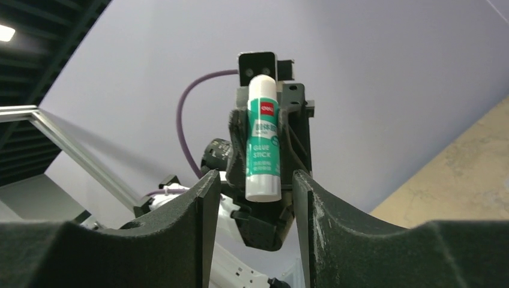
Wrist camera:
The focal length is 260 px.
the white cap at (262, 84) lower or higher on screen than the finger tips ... Higher.
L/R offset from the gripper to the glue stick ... 0.4 centimetres to the right.
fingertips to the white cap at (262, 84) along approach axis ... 5.9 centimetres.
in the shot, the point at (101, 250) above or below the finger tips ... Below.
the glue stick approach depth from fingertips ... 1.4 centimetres.
